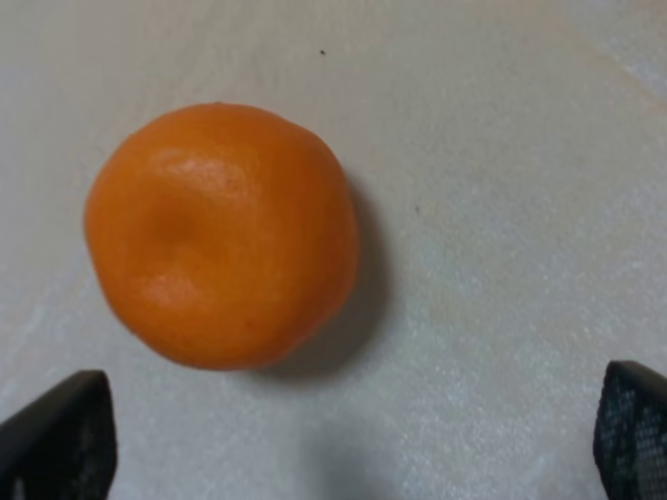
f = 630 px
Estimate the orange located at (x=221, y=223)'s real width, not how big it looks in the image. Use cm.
7.0 cm
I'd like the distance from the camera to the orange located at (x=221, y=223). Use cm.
15.7 cm
